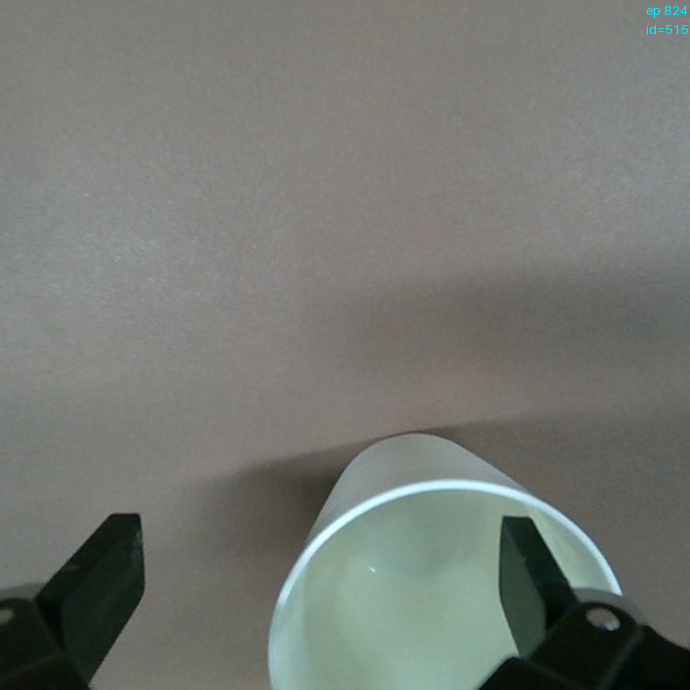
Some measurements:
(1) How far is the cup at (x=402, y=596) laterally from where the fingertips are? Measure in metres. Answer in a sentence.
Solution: That's 0.025 meters right.
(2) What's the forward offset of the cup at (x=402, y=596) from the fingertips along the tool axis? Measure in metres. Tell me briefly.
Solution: About 0.037 meters, forward only.
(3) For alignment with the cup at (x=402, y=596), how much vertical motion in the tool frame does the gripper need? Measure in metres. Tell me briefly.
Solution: 0.034 meters down in the tool frame.
